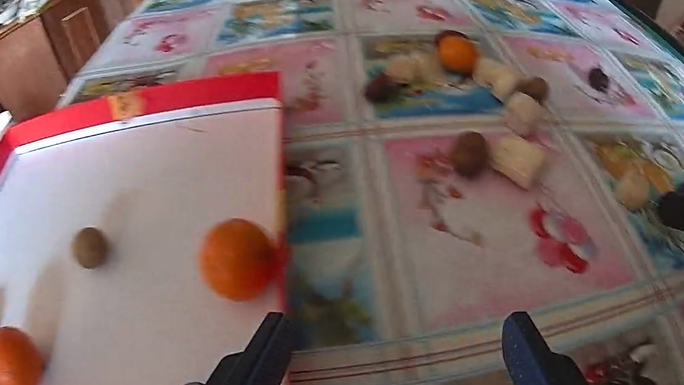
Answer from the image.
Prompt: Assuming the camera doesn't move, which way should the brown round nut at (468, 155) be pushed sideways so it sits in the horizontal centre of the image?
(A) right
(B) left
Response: (B)

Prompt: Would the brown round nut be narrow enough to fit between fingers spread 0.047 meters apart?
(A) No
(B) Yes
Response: (B)

